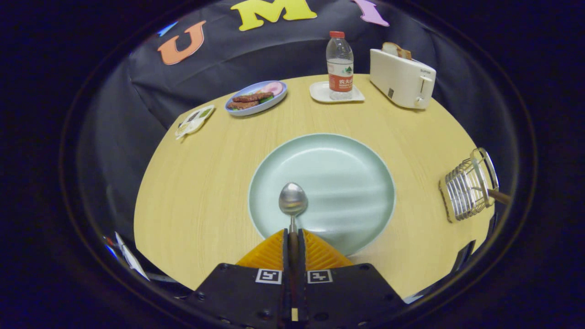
Depth comparison of the surface at 194,203 and the surface at 206,236: the farther is the surface at 194,203.
Between the surface at 278,200 and the surface at 314,70, the lens is nearest to the surface at 278,200.
The distance from the camera to the surface at 249,111 is 35.7 cm.
